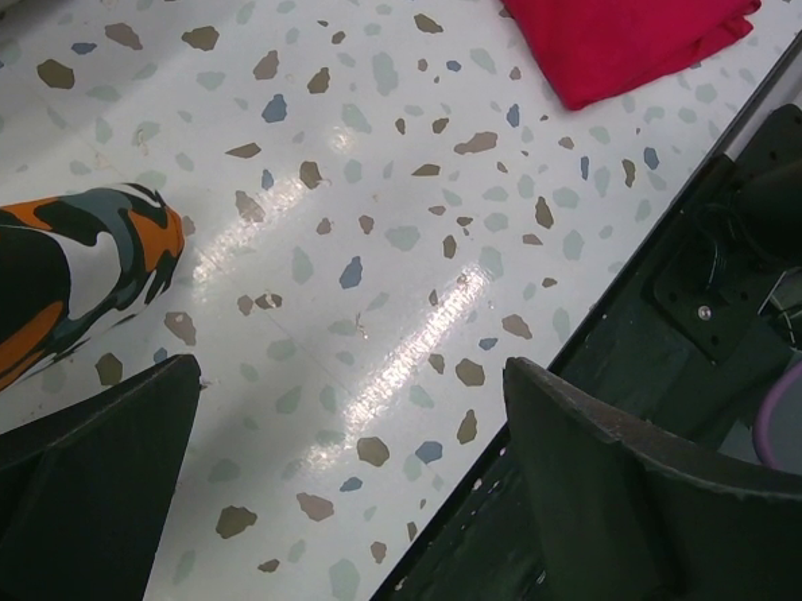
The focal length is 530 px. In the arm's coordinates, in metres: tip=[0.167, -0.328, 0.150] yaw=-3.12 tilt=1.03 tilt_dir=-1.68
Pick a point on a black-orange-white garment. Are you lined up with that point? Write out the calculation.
Black-orange-white garment: pixel (34, 278)
Going straight down, the gripper lands at: (305, 372)
Error right in the picture ≈ -0.080 m
Error up in the picture ≈ 0.021 m
Picture right, in the arm's axes = (cos(yaw), sin(yaw)) = (cos(-3.12), sin(-3.12)) = (-1.000, -0.022)
Picture up, in the arm's axes = (-sin(yaw), cos(yaw)) = (0.022, -1.000)
Move = error right * picture right + error up * picture up = -0.080 * (-1.000, -0.022) + 0.021 * (0.022, -1.000) = (0.080, -0.019) m
Goal = tip + move = (0.167, -0.328) + (0.080, -0.019) = (0.247, -0.347) m
Length of the move = sqrt(0.080^2 + (-0.019)^2) = 0.082 m
Lined up (within 0.02 m)? 0.082 >= 0.02, so no
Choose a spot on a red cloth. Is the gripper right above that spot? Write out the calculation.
Red cloth: pixel (613, 8)
Going straight down, the gripper lands at: (305, 372)
Error right in the picture ≈ 0.189 m
Error up in the picture ≈ 0.231 m
Picture right, in the arm's axes = (cos(yaw), sin(yaw)) = (cos(-3.12), sin(-3.12)) = (-1.000, -0.022)
Picture up, in the arm's axes = (-sin(yaw), cos(yaw)) = (0.022, -1.000)
Move = error right * picture right + error up * picture up = 0.189 * (-1.000, -0.022) + 0.231 * (0.022, -1.000) = (-0.184, -0.235) m
Goal = tip + move = (0.167, -0.328) + (-0.184, -0.235) = (-0.017, -0.563) m
Length of the move = sqrt((-0.184)^2 + (-0.235)^2) = 0.298 m
Lined up (within 0.02 m)? 0.298 >= 0.02, so no
